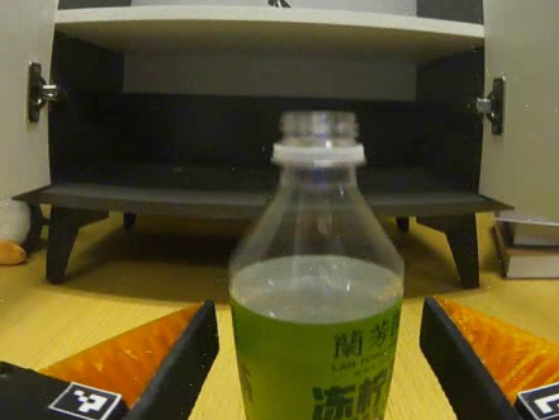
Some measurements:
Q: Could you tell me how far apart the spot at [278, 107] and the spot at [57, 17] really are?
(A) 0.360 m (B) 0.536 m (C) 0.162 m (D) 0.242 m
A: (A) 0.360 m
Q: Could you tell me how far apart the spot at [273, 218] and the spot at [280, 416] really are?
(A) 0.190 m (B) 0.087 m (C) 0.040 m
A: (B) 0.087 m
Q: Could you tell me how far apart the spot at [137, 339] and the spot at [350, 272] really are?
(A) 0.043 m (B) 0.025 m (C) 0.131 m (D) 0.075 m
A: (D) 0.075 m
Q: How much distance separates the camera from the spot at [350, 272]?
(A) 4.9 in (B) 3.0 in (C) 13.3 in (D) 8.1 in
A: (A) 4.9 in
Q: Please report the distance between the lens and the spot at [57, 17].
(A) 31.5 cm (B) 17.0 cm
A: (A) 31.5 cm
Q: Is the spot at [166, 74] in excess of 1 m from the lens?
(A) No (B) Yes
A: (A) No
